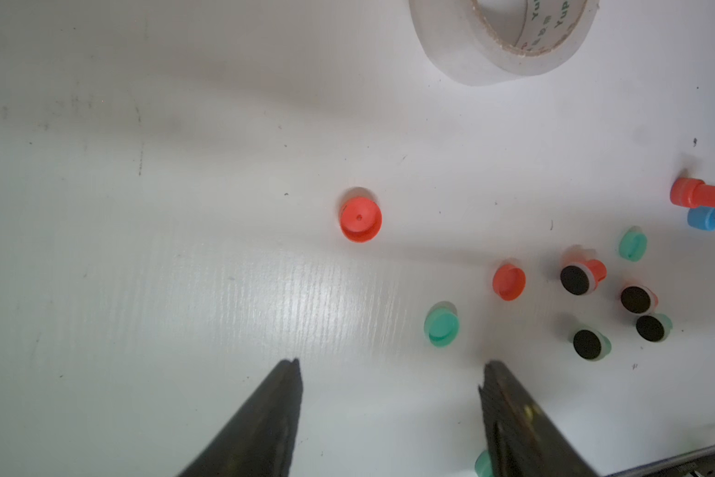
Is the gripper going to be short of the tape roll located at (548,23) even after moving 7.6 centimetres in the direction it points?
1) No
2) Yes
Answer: 2
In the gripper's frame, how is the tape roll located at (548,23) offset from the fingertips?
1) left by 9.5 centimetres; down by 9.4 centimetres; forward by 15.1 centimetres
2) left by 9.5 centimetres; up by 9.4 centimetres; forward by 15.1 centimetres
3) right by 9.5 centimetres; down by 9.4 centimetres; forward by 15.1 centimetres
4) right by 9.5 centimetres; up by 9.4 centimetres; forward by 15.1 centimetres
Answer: 4
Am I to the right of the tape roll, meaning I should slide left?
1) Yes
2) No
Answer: 2
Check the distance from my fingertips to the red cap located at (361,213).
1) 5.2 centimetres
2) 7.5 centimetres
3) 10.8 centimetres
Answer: 3
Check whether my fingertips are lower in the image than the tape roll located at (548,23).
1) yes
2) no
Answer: 1
